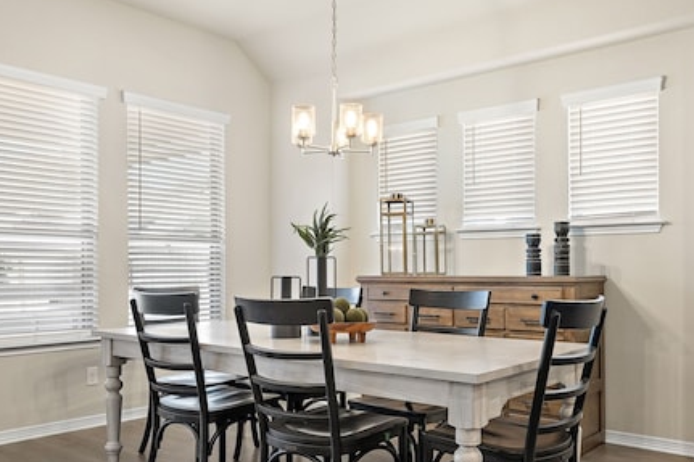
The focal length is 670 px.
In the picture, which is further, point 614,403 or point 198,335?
point 614,403

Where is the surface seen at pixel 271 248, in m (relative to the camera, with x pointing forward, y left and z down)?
(6.24, 0.69, 0.17)

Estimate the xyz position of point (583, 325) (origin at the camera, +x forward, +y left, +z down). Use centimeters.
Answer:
(249, -89, 36)

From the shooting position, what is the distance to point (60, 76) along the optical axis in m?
4.83

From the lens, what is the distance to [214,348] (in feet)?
10.3

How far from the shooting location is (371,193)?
5724mm

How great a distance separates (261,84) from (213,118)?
67cm

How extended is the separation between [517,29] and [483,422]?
321 centimetres

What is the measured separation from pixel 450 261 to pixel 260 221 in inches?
75.8

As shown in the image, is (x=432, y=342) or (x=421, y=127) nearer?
(x=432, y=342)

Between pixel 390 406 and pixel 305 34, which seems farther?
pixel 305 34

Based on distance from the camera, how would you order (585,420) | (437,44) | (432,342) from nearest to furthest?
(432,342) < (585,420) < (437,44)

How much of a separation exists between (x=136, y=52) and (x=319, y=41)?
1427 millimetres

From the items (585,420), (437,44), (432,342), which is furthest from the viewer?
(437,44)

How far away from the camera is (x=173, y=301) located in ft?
11.2

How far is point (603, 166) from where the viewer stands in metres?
4.36

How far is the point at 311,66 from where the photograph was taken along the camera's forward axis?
590cm

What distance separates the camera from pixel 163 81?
547 cm

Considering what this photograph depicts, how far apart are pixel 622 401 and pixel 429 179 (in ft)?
7.13

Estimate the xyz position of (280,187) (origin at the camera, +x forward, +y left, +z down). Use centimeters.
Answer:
(619, 59, -39)

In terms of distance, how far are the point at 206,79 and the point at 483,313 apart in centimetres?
347

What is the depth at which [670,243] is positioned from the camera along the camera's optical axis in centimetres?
405

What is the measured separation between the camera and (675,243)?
4.04m
